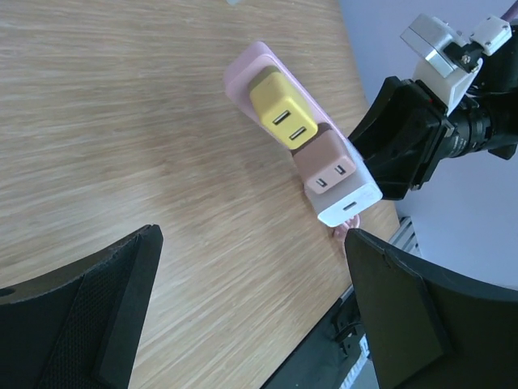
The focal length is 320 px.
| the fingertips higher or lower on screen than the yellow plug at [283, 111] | lower |
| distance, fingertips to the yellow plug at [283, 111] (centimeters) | 9 |
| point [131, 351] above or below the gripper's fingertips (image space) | below |
